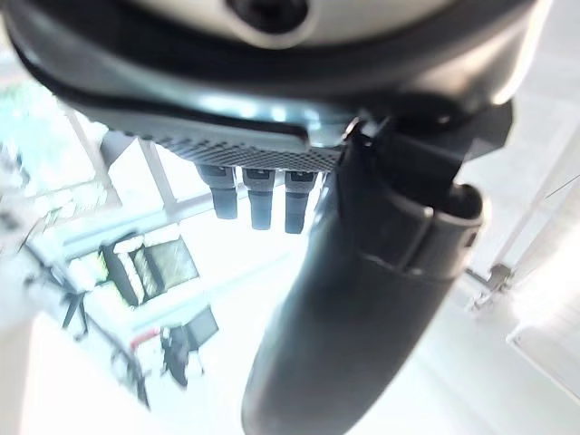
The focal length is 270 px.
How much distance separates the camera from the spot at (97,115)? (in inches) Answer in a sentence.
It's roughly 2.8in from the lens.

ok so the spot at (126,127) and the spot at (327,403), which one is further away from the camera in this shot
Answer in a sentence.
That would be the spot at (327,403).

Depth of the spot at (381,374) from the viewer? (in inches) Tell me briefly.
4.7in.

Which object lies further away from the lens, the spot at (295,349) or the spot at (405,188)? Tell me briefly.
Farther: the spot at (295,349)

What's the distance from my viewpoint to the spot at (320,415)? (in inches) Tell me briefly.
Roughly 5.2in from the viewpoint.

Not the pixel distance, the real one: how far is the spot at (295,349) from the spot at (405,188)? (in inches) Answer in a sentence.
It comes to 3.2in.

